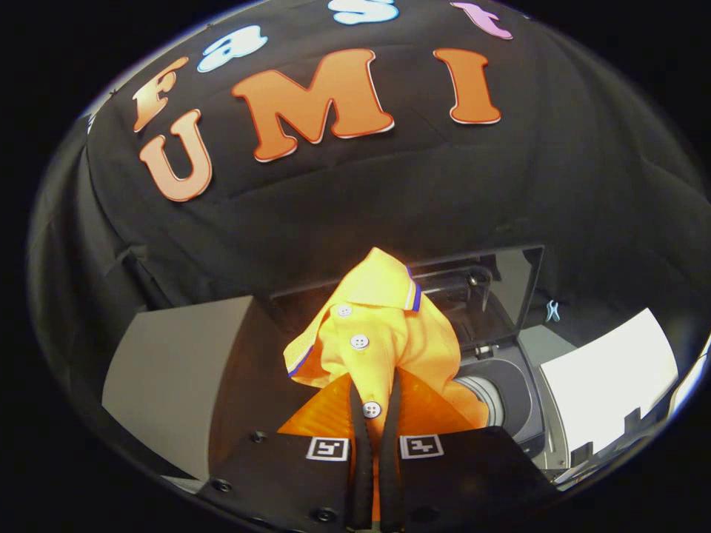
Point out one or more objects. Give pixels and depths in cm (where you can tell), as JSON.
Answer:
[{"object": "grey panel", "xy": [169, 370]}, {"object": "white sheet", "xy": [606, 385]}, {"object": "white button", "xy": [371, 409], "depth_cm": 9.5}, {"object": "washing machine", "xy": [518, 400], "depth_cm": 27.0}, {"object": "yellow polo shirt", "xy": [377, 326], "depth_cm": 14.0}]

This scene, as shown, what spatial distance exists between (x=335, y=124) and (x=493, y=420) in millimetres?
815

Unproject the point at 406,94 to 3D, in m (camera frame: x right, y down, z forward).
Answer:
(0.116, -0.506, 0.438)

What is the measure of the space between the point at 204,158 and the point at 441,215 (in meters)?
0.735

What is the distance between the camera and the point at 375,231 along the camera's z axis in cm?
69.1

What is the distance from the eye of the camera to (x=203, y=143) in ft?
1.570

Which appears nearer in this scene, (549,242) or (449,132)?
(449,132)

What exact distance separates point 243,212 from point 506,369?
0.784 metres

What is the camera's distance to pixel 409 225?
26.84 inches

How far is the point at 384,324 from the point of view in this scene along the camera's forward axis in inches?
5.60

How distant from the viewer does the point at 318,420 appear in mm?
80

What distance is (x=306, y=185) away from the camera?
1.961ft

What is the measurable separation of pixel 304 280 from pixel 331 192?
1.163 feet

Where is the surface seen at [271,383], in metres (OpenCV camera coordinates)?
(-0.118, 0.180, 0.273)

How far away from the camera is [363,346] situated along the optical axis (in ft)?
0.423

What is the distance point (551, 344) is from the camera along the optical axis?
2.958 feet

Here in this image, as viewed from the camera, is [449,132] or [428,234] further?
[428,234]
